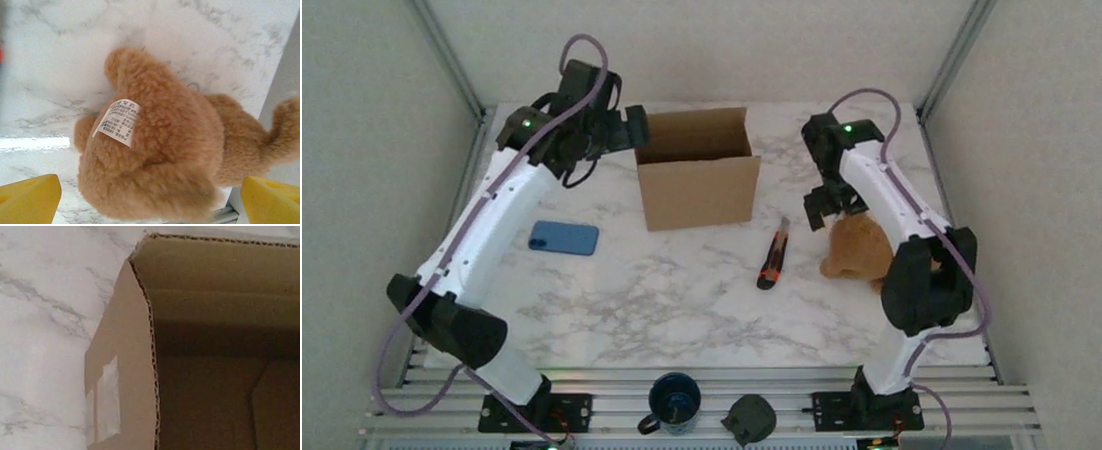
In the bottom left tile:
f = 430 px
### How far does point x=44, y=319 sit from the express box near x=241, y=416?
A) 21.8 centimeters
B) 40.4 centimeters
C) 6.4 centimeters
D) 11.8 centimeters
A) 21.8 centimeters

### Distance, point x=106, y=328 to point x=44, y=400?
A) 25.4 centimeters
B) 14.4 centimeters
B) 14.4 centimeters

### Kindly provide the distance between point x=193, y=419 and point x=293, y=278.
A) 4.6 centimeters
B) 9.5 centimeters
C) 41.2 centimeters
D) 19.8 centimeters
D) 19.8 centimeters

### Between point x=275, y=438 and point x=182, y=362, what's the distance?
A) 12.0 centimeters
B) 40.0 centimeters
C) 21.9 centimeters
A) 12.0 centimeters

